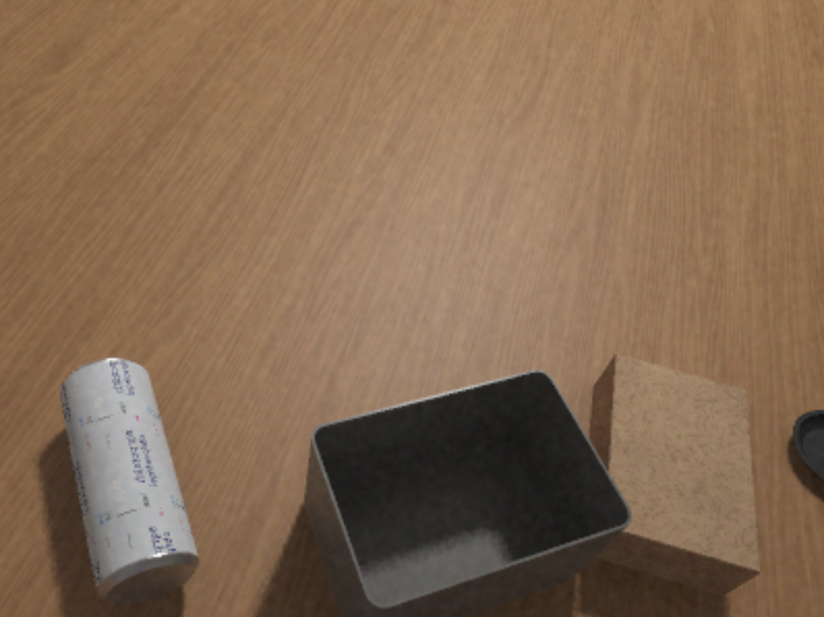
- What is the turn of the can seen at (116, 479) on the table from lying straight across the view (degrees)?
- 65 deg.
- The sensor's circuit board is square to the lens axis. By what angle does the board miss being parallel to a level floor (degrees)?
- 40 deg.
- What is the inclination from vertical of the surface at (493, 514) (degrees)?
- 90 deg.
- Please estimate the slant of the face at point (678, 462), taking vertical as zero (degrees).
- 90 deg.
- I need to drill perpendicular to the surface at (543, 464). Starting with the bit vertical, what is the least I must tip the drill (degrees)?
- 90 deg.
